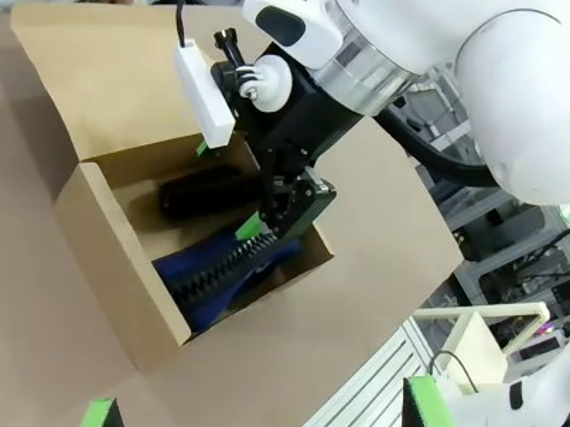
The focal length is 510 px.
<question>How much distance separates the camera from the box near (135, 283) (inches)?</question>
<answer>16.2</answer>
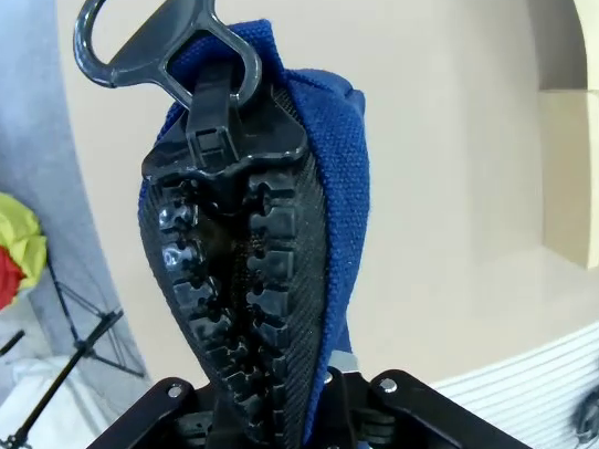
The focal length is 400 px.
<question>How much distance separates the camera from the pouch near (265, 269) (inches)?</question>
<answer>2.9</answer>
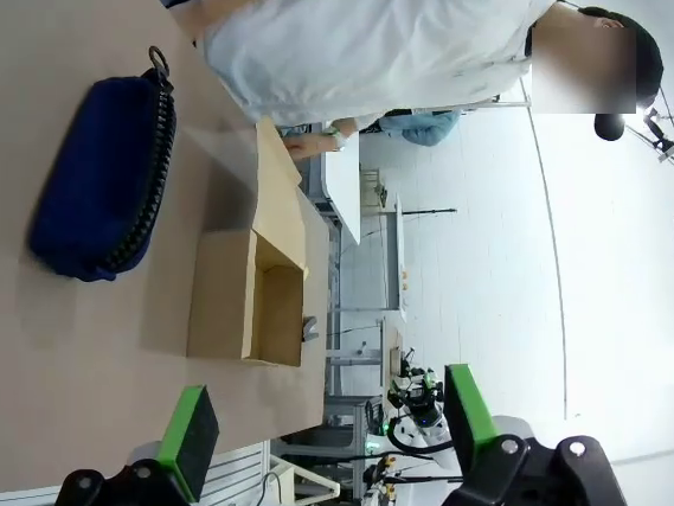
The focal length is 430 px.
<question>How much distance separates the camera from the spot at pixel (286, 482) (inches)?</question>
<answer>53.1</answer>
